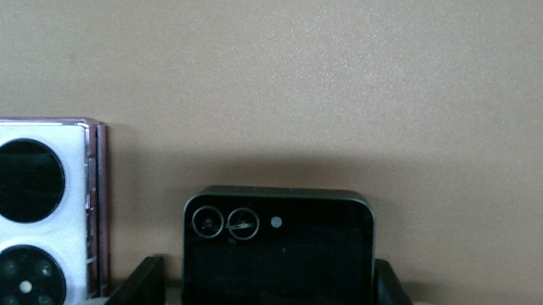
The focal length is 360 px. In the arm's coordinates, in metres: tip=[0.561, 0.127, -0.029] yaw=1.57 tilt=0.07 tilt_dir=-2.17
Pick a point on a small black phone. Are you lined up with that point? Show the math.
Small black phone: pixel (277, 267)
Spot straight below the gripper: (267, 267)
Offset right in the picture ≈ 0.008 m
Offset up in the picture ≈ 0.014 m
Picture right, in the arm's axes = (cos(yaw), sin(yaw)) = (cos(1.57), sin(1.57)) = (0.001, 1.000)
Picture up, in the arm's axes = (-sin(yaw), cos(yaw)) = (-1.000, 0.001)
Move = offset right × picture right + offset up × picture up = 0.008 × (0.001, 1.000) + 0.014 × (-1.000, 0.001) = (-0.014, 0.008) m
New position = tip + move = (0.561, 0.127) + (-0.014, 0.008) = (0.547, 0.135) m
Length of the move = √((-0.014)² + 0.008²) = 0.016 m
Lined up (within 0.02 m)? 0.016 < 0.02, so yes
